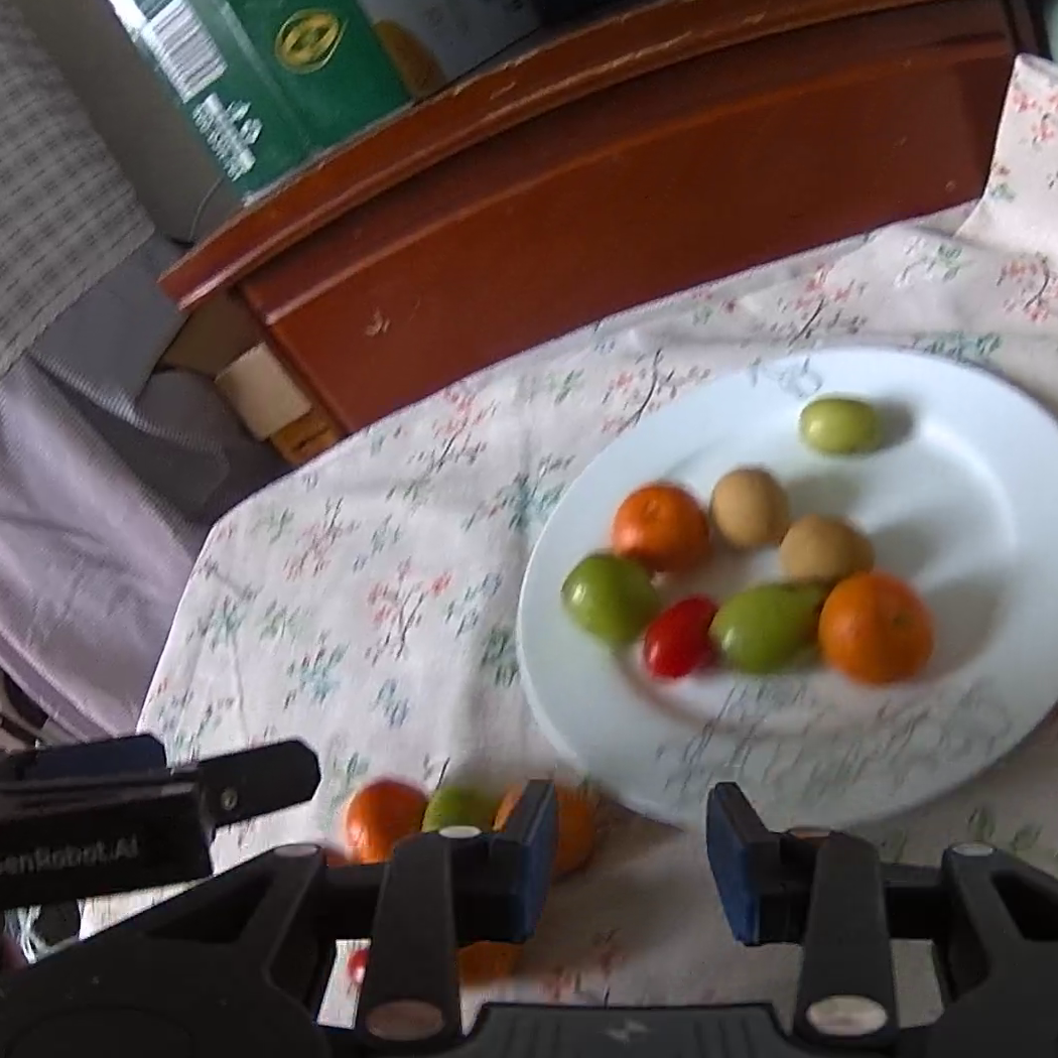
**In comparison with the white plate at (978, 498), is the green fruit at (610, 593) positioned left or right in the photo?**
left

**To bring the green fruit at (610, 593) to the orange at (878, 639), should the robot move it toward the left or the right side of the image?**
right

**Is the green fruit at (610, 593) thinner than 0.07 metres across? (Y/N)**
Y

